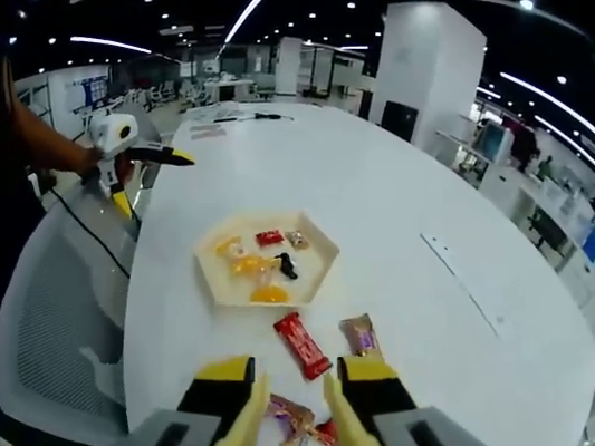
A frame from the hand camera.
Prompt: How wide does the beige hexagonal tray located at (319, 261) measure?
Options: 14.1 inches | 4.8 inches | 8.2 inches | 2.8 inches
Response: 8.2 inches

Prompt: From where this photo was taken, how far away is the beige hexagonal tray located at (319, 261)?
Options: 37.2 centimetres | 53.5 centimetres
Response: 37.2 centimetres

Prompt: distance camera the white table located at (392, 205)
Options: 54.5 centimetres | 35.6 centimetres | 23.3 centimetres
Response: 54.5 centimetres

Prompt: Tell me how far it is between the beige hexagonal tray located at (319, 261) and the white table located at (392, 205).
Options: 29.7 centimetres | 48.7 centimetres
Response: 29.7 centimetres

